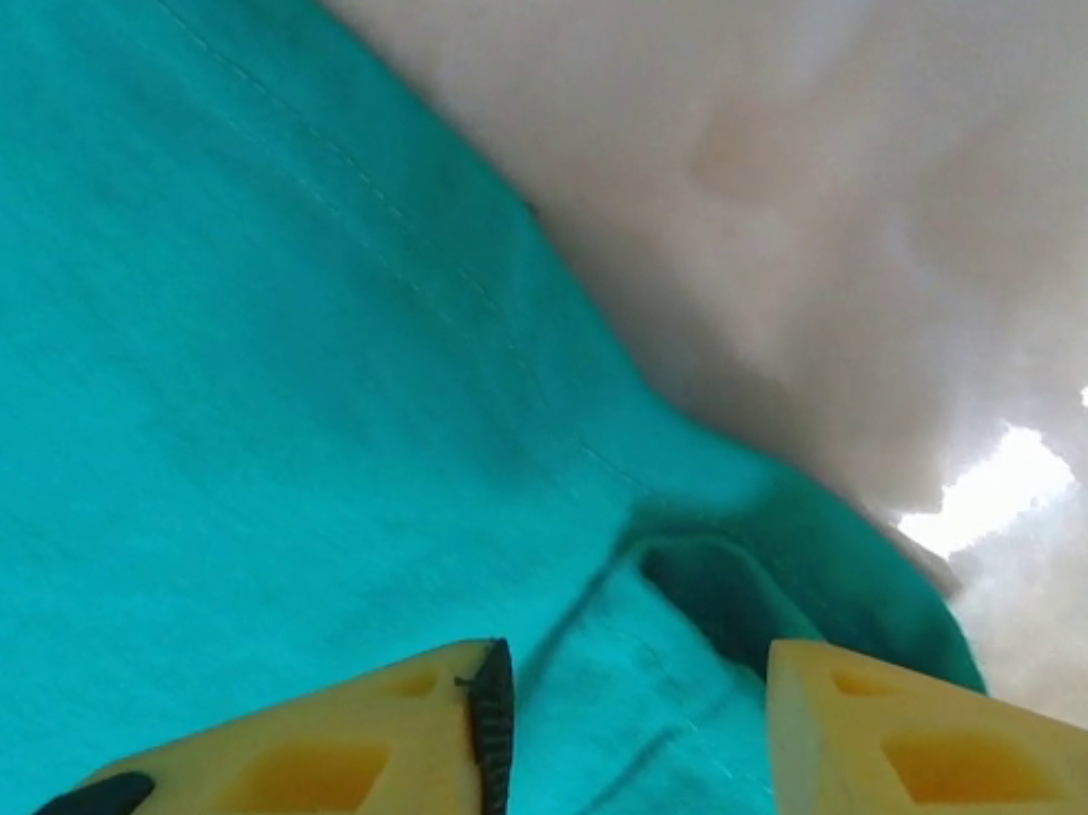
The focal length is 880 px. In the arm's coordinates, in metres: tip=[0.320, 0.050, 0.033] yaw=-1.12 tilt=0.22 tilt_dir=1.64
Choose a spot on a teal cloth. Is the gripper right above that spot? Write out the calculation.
Teal cloth: pixel (284, 421)
Spot straight below the gripper: (672, 560)
Offset right in the image: about -0.054 m
Offset up in the image: about 0.015 m
Image right, in the arm's axes = (cos(yaw), sin(yaw)) = (cos(-1.12), sin(-1.12)) = (0.436, -0.900)
Image up, in the arm's axes = (-sin(yaw), cos(yaw)) = (0.900, 0.436)
Move = offset right * image right + offset up * image up = -0.054 * (0.436, -0.900) + 0.015 * (0.900, 0.436) = (-0.010, 0.055) m
Goal = tip + move = (0.320, 0.050) + (-0.010, 0.055) = (0.310, 0.105) m
Distance to move = sqrt((-0.010)^2 + 0.055^2) = 0.056 m
Lined up (within 0.02 m)? 0.056 >= 0.02, so no
